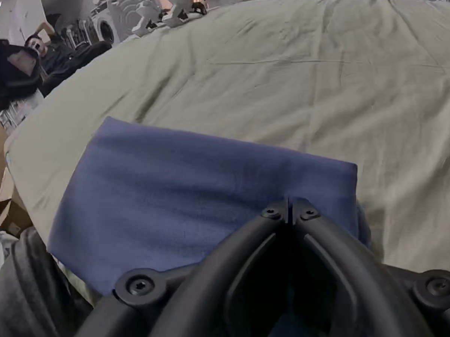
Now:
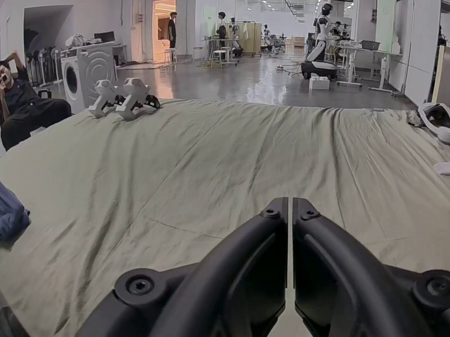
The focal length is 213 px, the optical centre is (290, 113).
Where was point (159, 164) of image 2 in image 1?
[220, 35]
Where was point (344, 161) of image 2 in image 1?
[410, 20]
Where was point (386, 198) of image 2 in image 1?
out of view
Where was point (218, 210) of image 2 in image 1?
[294, 47]
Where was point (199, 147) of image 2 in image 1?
[258, 20]
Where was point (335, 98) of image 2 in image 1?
hidden
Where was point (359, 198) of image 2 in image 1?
[435, 40]
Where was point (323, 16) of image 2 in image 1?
out of view
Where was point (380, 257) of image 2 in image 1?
out of view
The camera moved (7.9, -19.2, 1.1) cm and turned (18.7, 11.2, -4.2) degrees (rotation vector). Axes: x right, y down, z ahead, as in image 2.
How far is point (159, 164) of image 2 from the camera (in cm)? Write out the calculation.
Match in image 1: (220, 35)
Lens distortion: too large to triangulate
Depth ≈ 50.1 cm
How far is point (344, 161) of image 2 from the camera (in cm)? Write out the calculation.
Match in image 1: (410, 20)
Lens distortion: too large to triangulate
Depth ≈ 58.7 cm
